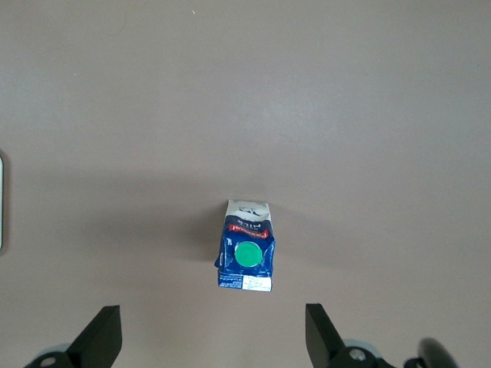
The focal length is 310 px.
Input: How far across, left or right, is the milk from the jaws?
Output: Right by 3.0 centimeters.
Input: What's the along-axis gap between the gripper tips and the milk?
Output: 23.2 centimeters.
